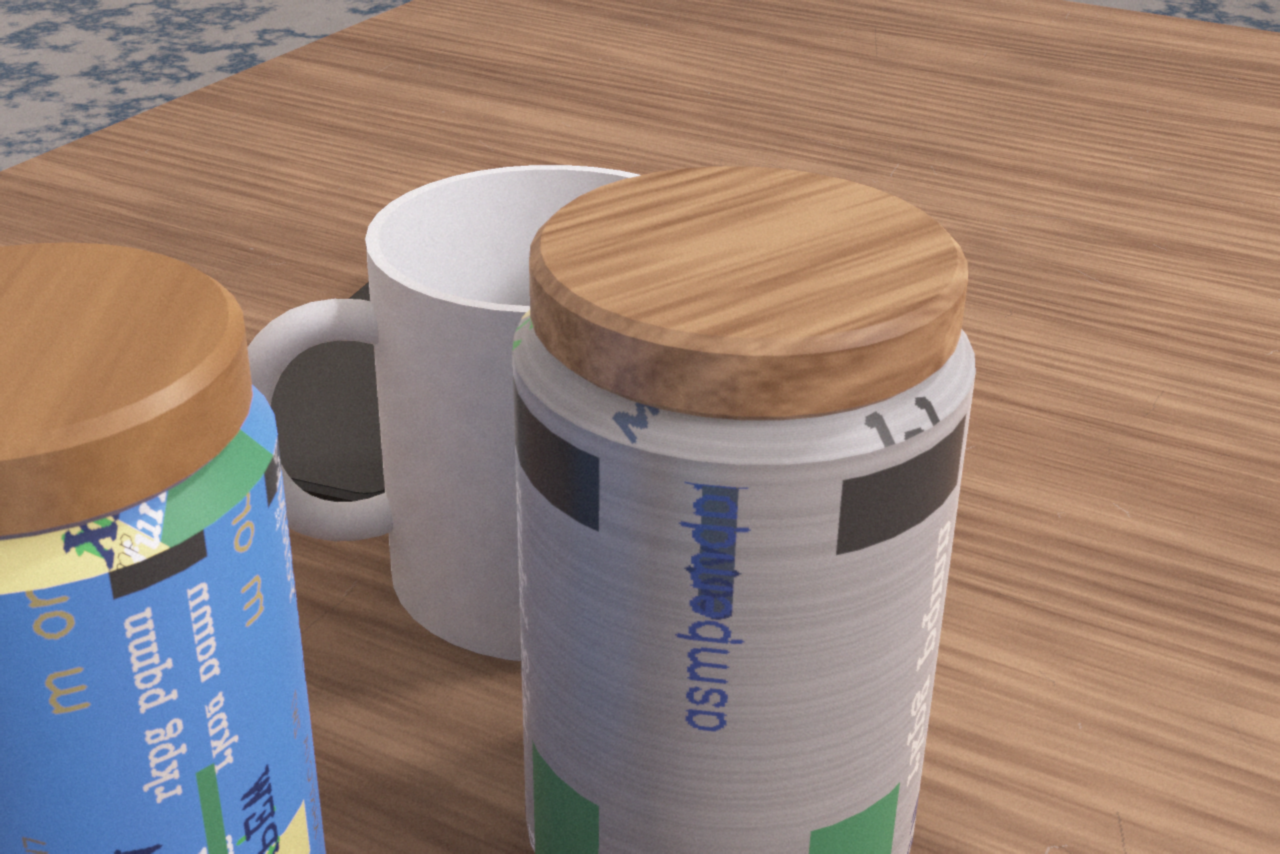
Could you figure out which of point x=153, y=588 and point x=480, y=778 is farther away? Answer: Point x=480, y=778.
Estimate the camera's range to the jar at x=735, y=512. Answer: Approx. 0.27 m.
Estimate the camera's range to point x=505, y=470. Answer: Approx. 0.38 m.
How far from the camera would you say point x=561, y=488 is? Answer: Approx. 0.28 m.
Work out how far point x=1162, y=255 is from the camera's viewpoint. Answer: Approx. 0.62 m.
